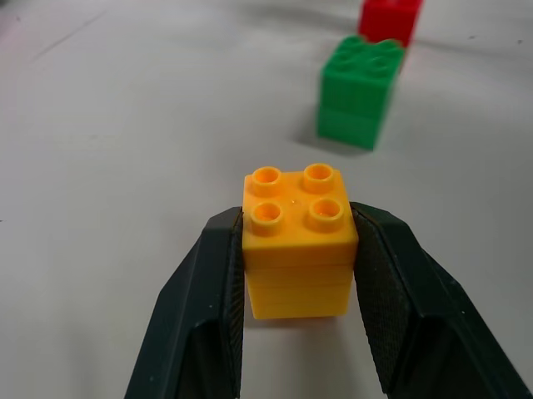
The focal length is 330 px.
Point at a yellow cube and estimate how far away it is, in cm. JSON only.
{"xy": [299, 252], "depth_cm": 8.5}
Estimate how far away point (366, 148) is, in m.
0.163
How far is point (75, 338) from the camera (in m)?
0.114
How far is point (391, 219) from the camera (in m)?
0.079
